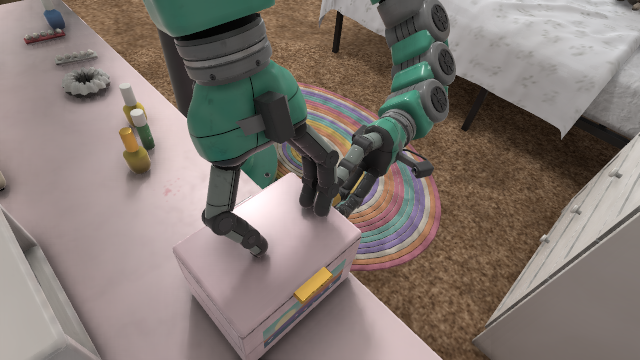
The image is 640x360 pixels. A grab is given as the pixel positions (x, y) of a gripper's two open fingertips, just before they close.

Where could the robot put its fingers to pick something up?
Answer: [[52, 66], [99, 53]]

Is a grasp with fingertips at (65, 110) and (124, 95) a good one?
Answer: No

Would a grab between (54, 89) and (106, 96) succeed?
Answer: Yes

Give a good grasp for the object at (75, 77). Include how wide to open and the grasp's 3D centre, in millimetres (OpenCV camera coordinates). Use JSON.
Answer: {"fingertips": [[59, 93], [115, 79]], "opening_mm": 90, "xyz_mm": [-404, -164, 616]}

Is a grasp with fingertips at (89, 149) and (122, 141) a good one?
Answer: No

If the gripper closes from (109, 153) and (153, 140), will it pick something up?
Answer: Yes

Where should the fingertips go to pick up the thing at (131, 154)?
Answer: [[113, 152], [150, 144]]

